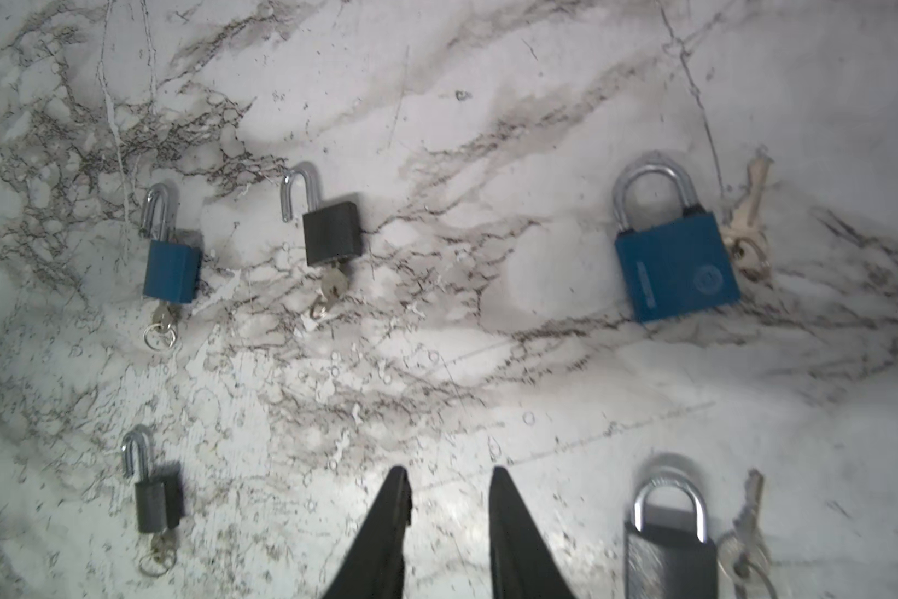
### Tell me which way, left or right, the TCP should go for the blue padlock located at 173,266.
Left

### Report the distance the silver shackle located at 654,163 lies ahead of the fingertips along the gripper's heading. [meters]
~0.10m

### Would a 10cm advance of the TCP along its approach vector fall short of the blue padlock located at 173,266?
Yes

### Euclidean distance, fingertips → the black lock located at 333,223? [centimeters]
~15cm

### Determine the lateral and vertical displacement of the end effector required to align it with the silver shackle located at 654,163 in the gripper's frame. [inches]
Right by 4in, up by 2in

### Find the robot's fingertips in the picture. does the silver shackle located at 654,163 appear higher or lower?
Higher

